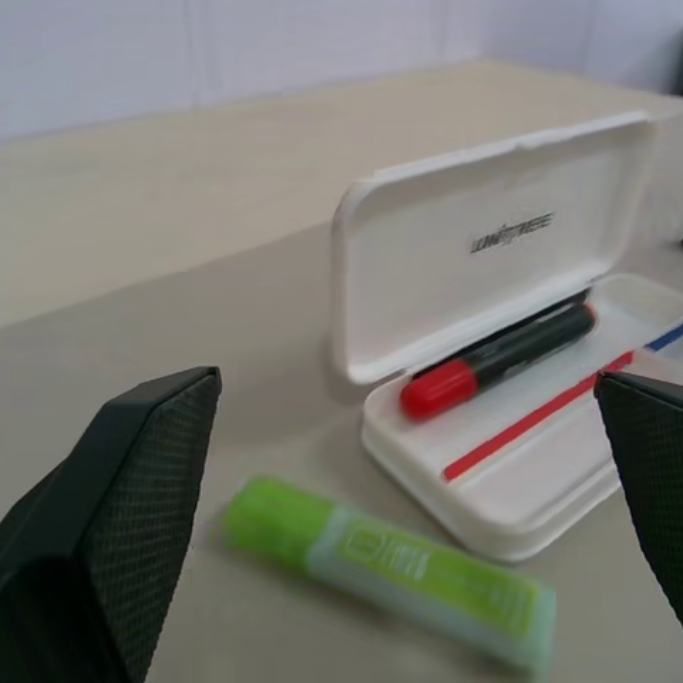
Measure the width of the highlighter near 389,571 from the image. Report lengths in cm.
2.3 cm.

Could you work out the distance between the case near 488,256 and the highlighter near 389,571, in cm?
13.0 cm.

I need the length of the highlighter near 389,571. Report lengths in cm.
10.8 cm.

